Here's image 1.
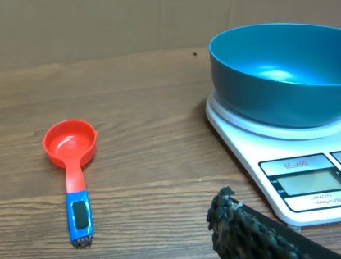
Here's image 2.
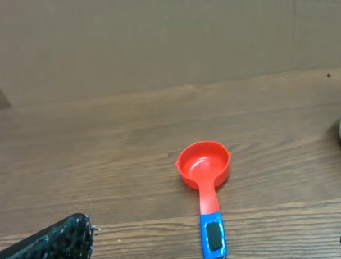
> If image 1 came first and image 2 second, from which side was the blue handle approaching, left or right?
Left.
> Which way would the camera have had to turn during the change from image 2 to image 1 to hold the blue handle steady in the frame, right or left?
Left.
